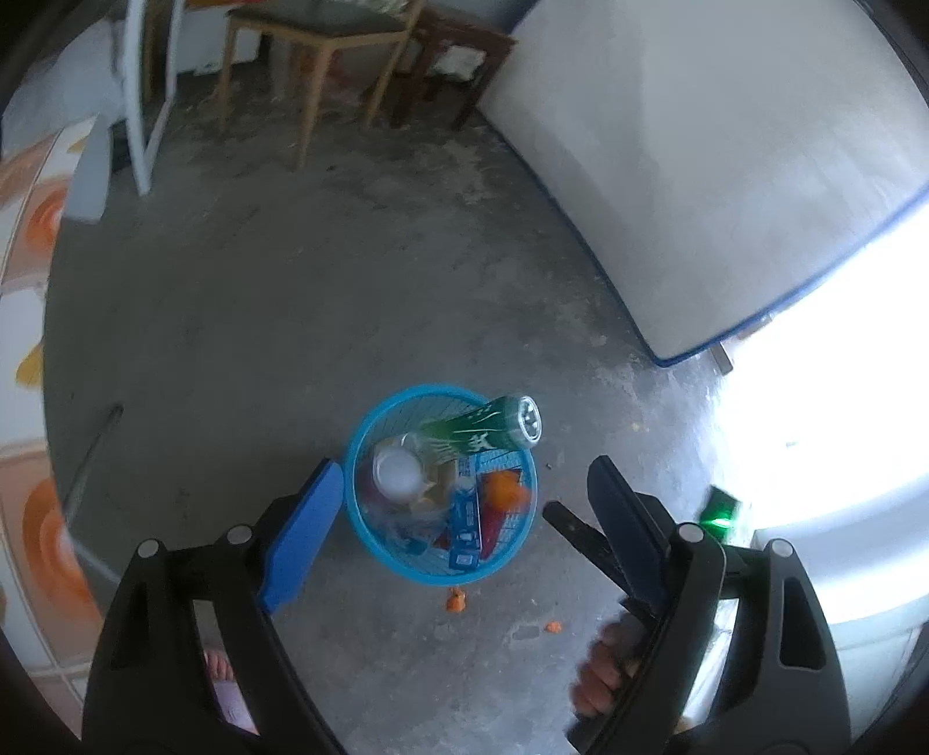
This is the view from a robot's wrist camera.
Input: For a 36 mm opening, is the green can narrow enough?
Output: Nope
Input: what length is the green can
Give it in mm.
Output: About 168 mm
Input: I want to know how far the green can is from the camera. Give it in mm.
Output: About 420 mm
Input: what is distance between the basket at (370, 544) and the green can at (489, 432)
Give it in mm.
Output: About 192 mm
